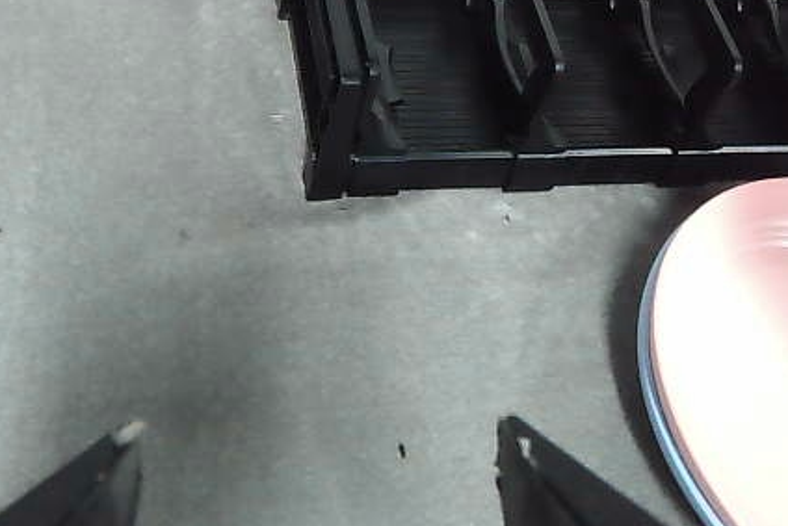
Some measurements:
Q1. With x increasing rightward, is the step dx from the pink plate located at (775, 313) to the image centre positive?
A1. No

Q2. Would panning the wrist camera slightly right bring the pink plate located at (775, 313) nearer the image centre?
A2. Yes

